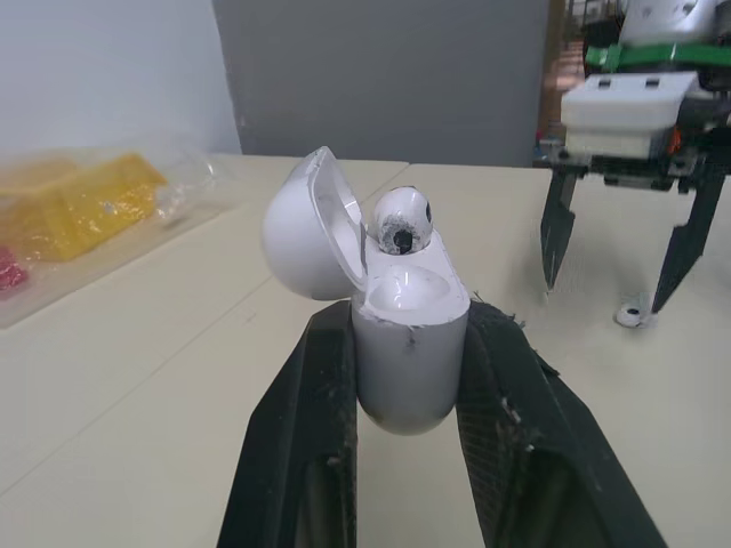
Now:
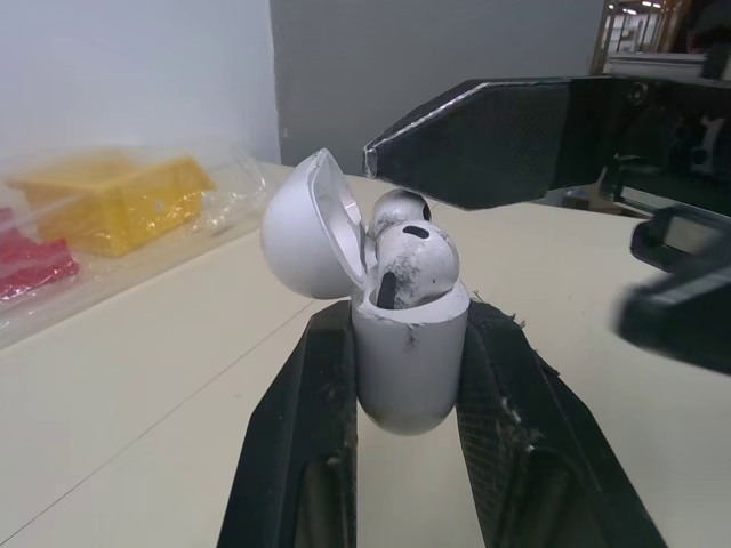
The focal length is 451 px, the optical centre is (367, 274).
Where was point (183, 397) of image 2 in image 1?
[129, 397]
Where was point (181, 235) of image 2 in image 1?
[130, 233]
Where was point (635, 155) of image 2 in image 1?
moved
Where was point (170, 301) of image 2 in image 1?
[118, 301]
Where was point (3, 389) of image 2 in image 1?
out of view
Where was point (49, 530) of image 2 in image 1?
out of view
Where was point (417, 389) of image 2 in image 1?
on the gripper
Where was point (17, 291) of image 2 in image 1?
out of view
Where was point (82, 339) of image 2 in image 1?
[24, 348]
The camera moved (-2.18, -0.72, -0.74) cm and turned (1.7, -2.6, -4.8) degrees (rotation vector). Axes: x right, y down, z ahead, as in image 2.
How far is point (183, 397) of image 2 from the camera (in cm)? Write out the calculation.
Same point in image 1: (129, 397)
Lens distortion: small
Corrected for the turn = (129, 397) rotated by (-1.7, 2.6, 4.8) degrees = (143, 389)
Parallax in x = 143 − 183 = -40 px
Pixels from centre = 143 − 367 = -224 px
Depth = (focal length × move right − pixels from centre × move ahead) ÷ parallax = (451 × (-2.18) − (-224) × (-0.74)) ÷ (-40) = (-983.18 − 165.76) ÷ (-40) = -1148.94 ÷ (-40) = 28.7 cm
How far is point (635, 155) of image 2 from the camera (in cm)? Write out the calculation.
Same point in image 1: it moved, so can't triangulate
Depth ≈ 10.9 cm
